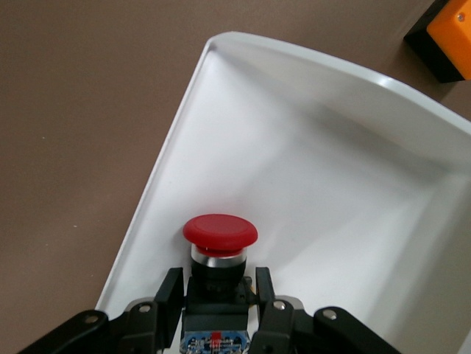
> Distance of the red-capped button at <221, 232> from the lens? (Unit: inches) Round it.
5 in
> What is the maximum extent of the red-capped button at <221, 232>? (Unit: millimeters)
36 mm
